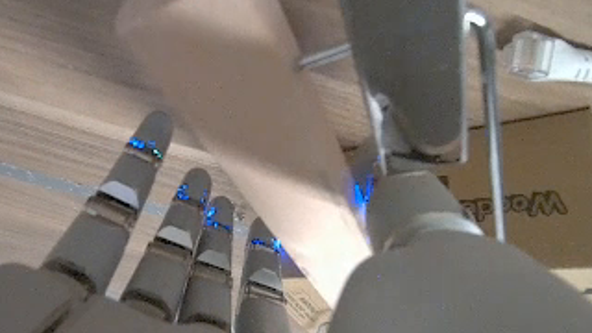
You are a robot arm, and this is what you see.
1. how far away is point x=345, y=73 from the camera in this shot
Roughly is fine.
18 cm.
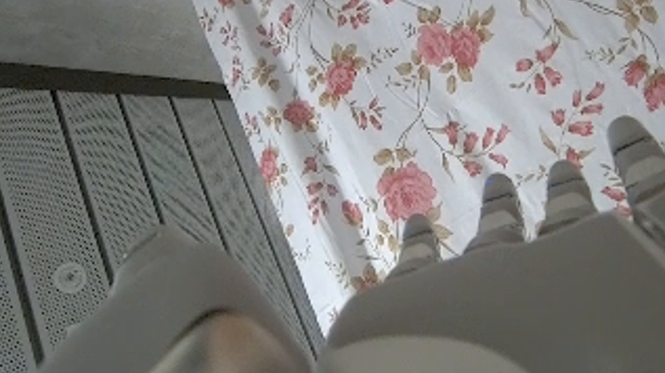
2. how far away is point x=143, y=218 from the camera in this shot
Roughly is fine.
147 cm.
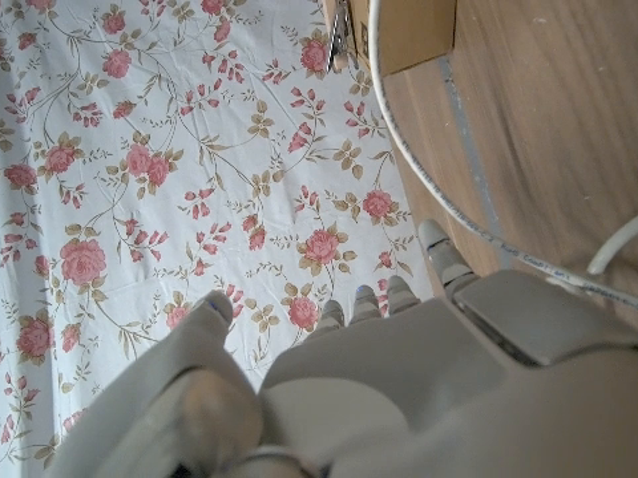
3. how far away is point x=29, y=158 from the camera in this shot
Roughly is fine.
62 cm.
